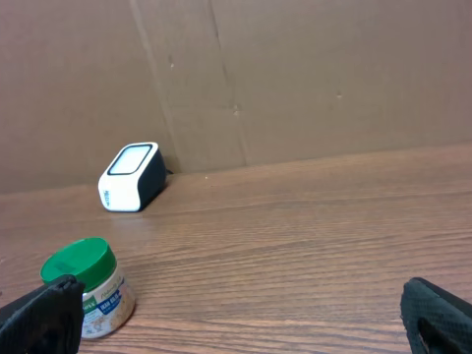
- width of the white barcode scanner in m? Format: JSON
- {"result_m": 0.116}
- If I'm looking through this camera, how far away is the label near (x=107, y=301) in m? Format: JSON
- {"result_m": 0.318}
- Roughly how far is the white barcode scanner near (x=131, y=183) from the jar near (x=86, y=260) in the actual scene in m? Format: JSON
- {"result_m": 0.253}
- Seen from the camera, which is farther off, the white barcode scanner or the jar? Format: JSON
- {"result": "white barcode scanner"}
